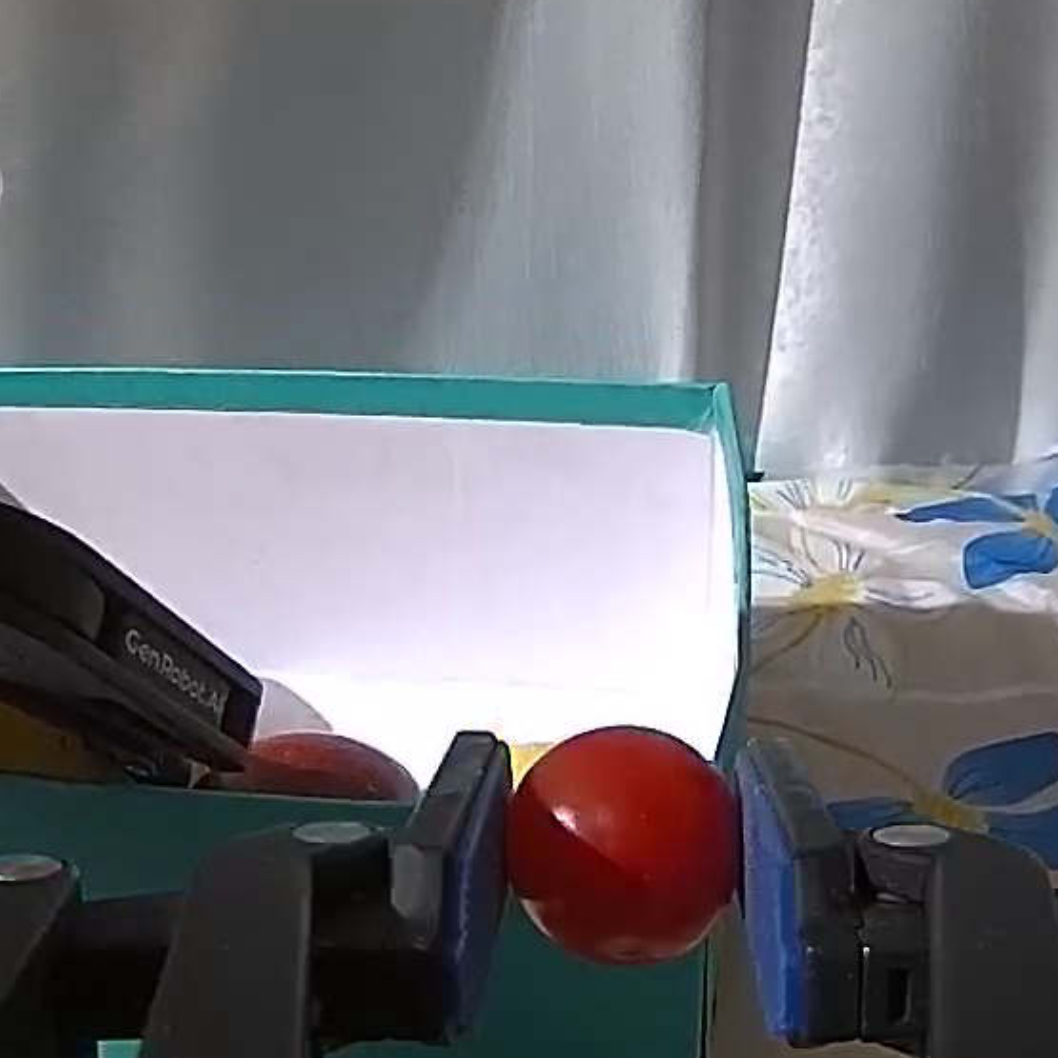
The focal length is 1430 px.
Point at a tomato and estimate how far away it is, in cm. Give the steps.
Pixel: (620, 843)
Edges: (621, 727), (621, 965)
Apparent size = 965 - 727 = 238 px
Physical size ≈ 2.3 cm
Depth = focal length · physical size / apparent size = 1430 · 2.3 / 238 = 13.8 cm
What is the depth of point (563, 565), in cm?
44.2
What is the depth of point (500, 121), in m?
0.549
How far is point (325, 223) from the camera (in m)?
0.551
